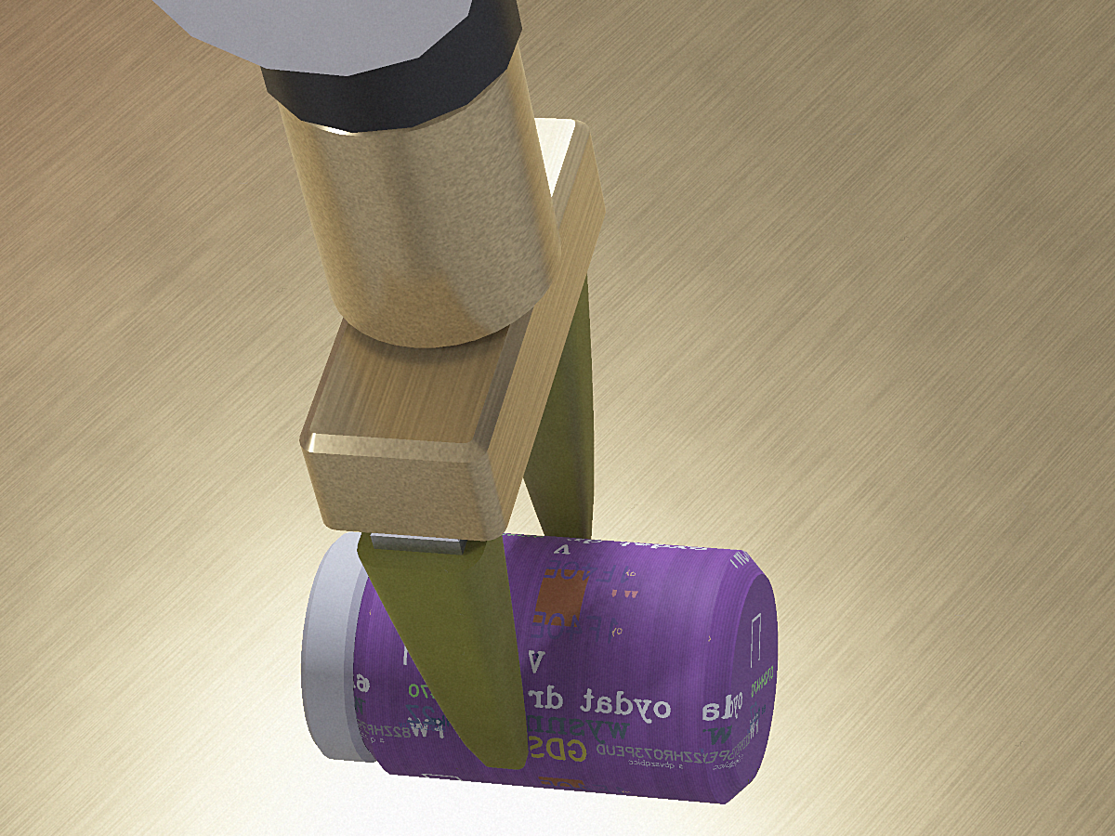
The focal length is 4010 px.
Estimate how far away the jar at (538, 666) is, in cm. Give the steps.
True span ≈ 6.8 cm
Edges: (528, 786), (550, 536)
Span in pixels = sqrt((550 - 528)^2 + (786 - 536)^2) = 251 px
Depth = focal length * true span / span in pixels = 4010 * 6.8 / 251 = 108.6 cm
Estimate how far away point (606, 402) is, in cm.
134.6
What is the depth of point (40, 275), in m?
1.383
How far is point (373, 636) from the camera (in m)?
1.080
